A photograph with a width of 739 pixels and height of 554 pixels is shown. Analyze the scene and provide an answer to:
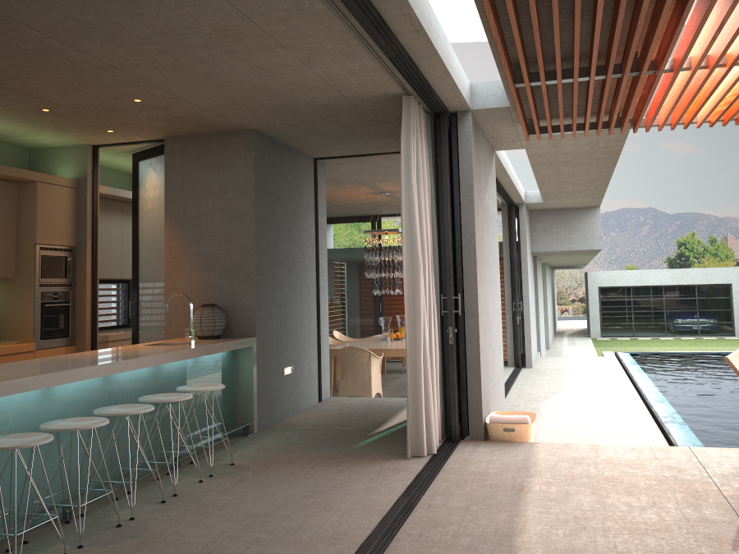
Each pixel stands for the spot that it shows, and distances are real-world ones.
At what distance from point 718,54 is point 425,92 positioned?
85.5 inches

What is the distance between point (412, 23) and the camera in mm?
4322

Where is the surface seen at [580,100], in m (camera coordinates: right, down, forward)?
(1.87, -1.56, 6.32)

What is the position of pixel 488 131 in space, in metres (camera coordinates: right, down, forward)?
(1.25, -1.53, 7.54)

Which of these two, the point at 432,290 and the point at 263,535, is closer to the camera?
the point at 263,535

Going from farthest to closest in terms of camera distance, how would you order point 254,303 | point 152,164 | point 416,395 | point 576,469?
1. point 152,164
2. point 254,303
3. point 416,395
4. point 576,469

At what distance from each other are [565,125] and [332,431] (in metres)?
3.69

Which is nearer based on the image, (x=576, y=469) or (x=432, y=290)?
(x=576, y=469)

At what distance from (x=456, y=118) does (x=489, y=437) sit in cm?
289

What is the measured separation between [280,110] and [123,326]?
15.3 feet

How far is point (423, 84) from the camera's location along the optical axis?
5.54 metres

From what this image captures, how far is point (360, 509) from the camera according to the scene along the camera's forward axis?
4.57 metres

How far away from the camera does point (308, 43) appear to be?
4646 mm

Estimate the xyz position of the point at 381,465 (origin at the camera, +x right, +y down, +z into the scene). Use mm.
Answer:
(91, 1428, 5637)

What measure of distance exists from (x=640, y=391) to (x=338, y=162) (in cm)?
581

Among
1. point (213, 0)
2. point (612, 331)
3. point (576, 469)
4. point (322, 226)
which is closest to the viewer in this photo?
point (213, 0)

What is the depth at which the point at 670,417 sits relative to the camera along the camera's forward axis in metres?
9.01

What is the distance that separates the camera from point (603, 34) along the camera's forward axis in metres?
4.60

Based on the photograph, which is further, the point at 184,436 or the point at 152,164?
the point at 152,164

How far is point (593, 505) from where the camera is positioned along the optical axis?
4570mm

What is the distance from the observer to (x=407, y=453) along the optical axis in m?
5.82

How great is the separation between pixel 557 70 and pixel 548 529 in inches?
112

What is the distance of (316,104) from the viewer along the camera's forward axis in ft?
20.4
